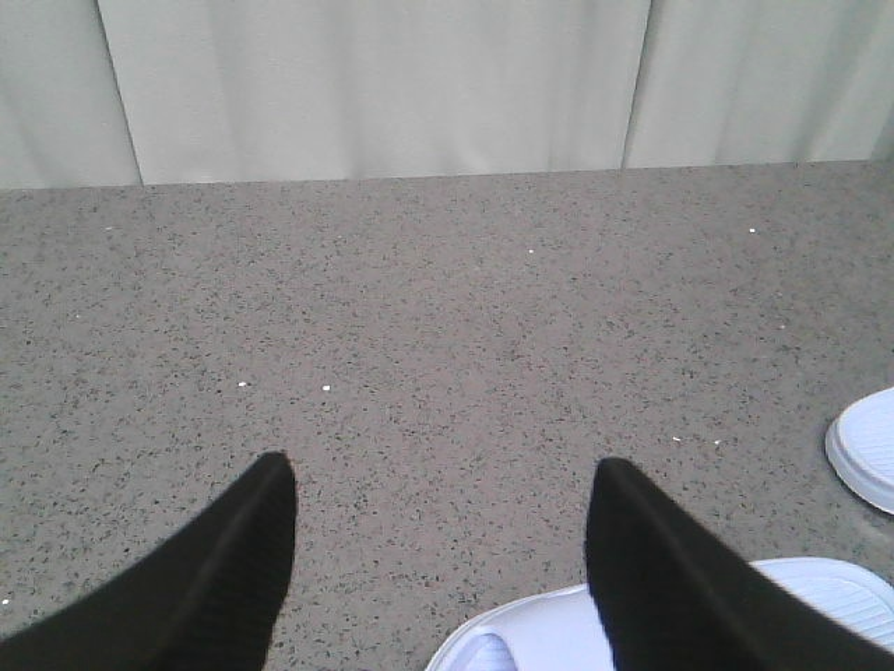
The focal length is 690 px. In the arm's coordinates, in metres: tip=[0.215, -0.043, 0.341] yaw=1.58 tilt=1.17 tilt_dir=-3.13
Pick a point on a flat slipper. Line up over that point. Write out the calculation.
Flat slipper: at (531, 647)
Going straight down, the gripper lands: below the picture
Error right in the picture ≈ 0.043 m
Error up in the picture ≈ 0.051 m
Picture right, in the arm's axes = (cos(yaw), sin(yaw)) = (cos(1.58), sin(1.58)) = (-0.009, 1.000)
Picture up, in the arm's axes = (-sin(yaw), cos(yaw)) = (-1.000, -0.009)
Move = error right · picture right + error up · picture up = 0.043 · (-0.009, 1.000) + 0.051 · (-1.000, -0.009) = (-0.051, 0.043) m
New position = tip + move = (0.215, -0.043) + (-0.051, 0.043) = (0.164, 0.000) m
Distance to move = √((-0.051)² + 0.043²) = 0.067 m
Lined up before the move (within 0.02 m)? 0.067 ≥ 0.02, so no
